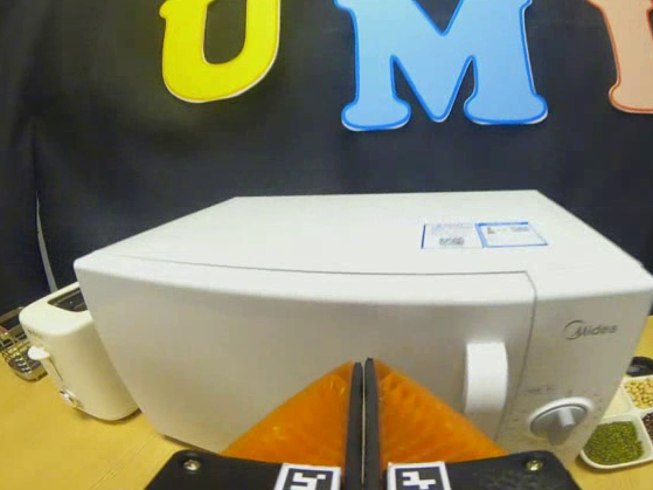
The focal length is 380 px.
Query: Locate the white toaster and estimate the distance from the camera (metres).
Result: column 74, row 350, 0.33 m
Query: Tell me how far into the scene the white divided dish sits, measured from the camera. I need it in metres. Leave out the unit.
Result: 0.23
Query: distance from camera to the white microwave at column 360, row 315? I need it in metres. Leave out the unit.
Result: 0.18
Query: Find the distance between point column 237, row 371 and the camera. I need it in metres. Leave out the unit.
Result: 0.23
